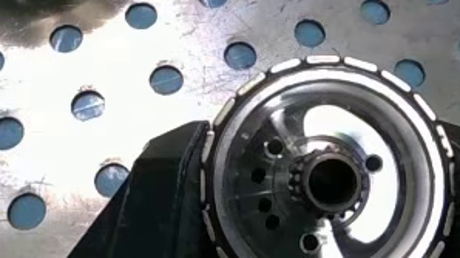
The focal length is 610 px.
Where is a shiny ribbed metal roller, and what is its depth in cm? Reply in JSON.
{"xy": [328, 183], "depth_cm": 8.4}
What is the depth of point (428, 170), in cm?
8.4
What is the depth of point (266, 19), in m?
0.124
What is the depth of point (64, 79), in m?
0.113
